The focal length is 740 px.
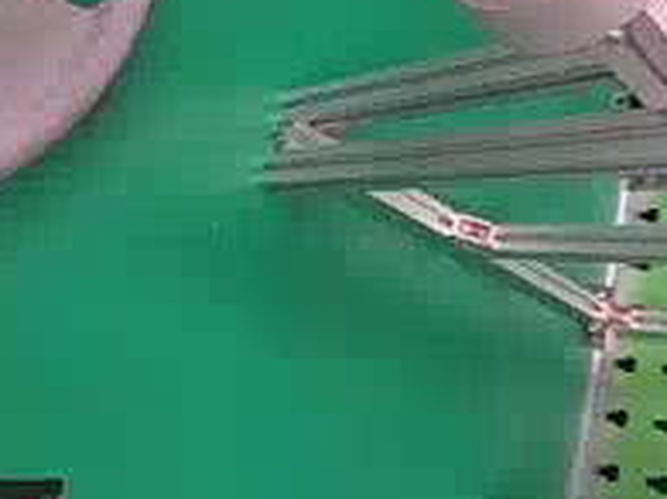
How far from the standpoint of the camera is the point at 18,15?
326 mm

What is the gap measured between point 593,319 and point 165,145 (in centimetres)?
43.4

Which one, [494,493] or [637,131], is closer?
[637,131]

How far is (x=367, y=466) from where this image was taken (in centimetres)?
49.5

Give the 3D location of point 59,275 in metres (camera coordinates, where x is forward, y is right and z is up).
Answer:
(0.363, -0.127, -0.012)

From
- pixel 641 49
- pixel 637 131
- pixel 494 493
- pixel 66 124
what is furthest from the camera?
pixel 494 493

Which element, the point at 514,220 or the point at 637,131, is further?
the point at 514,220

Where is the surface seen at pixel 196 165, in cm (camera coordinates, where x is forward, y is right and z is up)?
(41.0, -7.3, 4.6)

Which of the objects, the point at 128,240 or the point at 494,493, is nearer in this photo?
the point at 128,240

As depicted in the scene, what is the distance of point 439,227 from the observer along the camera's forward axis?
0.509 m

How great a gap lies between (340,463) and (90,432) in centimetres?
16.9

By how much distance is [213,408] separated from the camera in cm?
41.8

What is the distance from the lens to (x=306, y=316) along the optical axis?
1.509 feet

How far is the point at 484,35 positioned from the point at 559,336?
0.893 feet

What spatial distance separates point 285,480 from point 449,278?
189 millimetres

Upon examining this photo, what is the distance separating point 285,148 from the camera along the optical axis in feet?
1.401

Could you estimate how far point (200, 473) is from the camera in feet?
1.357

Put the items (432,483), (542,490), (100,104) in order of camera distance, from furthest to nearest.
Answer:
(542,490) > (432,483) > (100,104)

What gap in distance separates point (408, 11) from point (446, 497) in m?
0.355

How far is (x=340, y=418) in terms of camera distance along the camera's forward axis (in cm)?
47.9

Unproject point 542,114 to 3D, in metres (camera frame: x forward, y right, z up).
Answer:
(0.632, 0.184, 0.119)

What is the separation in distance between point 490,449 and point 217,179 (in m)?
0.318

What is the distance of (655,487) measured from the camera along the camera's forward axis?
626 millimetres
